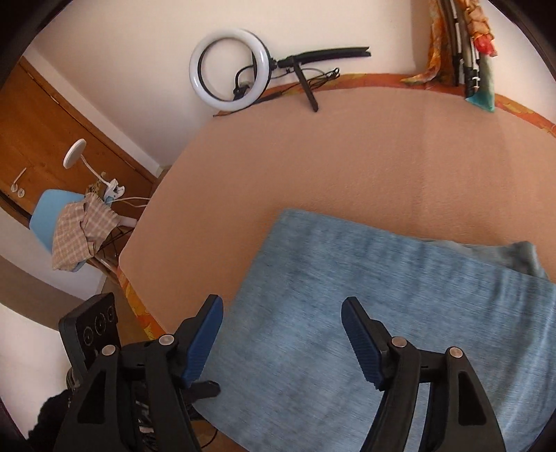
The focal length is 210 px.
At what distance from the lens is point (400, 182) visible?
7.77 inches

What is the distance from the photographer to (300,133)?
0.30 metres

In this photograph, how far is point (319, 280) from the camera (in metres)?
0.18

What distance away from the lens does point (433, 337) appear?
0.12 m

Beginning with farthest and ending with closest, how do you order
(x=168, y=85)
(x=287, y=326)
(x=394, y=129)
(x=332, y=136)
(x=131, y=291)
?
1. (x=168, y=85)
2. (x=131, y=291)
3. (x=332, y=136)
4. (x=394, y=129)
5. (x=287, y=326)

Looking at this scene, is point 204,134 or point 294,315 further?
point 204,134

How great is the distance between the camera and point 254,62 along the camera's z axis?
36.2 centimetres

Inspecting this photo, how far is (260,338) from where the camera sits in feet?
0.61

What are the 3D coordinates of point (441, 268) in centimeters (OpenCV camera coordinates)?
(11.7, 2.1, 12.2)

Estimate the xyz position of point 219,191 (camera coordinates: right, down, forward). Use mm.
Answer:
(-101, -82, 347)

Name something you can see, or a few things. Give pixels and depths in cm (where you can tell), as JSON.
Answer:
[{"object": "pants", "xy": [382, 313], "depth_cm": 14.3}, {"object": "checked cloth", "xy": [76, 223]}, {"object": "tripod", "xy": [229, 70], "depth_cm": 43.0}]

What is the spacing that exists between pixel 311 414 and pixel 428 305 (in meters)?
0.13

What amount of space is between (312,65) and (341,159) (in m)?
0.29

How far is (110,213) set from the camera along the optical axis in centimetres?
62.9

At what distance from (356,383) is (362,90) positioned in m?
0.41

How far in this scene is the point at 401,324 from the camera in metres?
0.13

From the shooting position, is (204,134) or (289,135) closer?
(289,135)

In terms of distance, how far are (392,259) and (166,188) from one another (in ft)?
1.71
